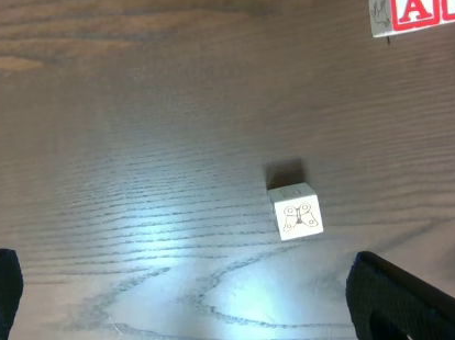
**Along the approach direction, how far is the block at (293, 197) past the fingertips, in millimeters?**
~135 mm

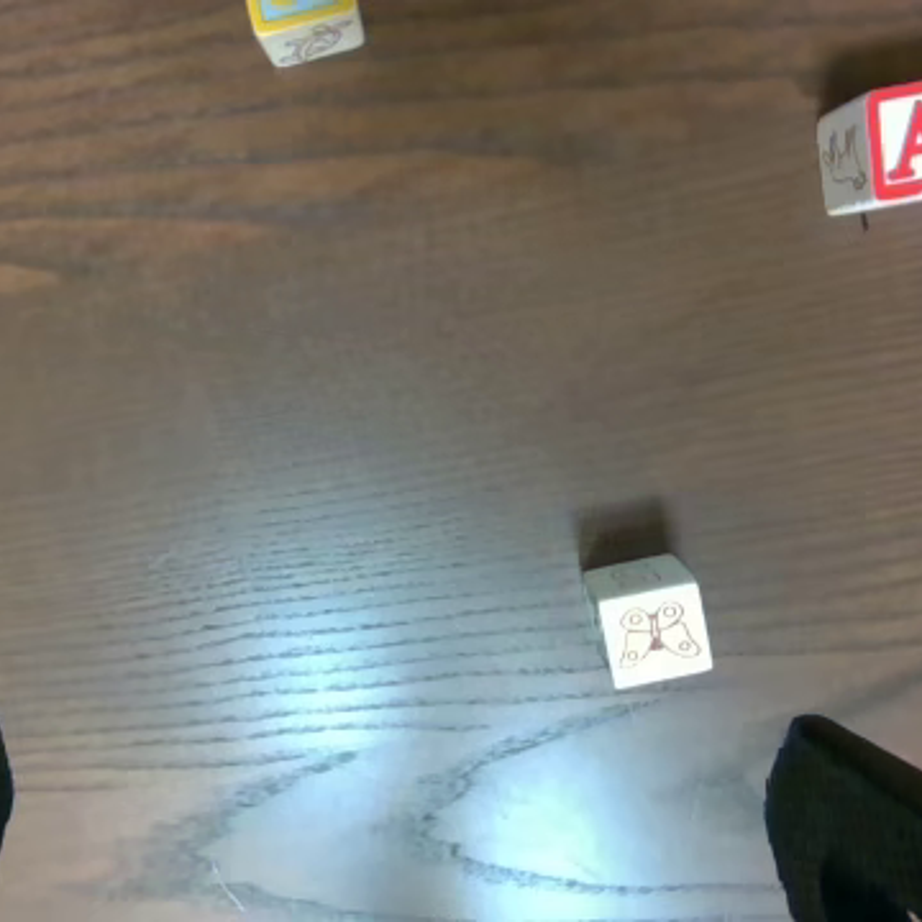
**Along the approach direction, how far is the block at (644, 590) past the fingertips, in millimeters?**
~135 mm

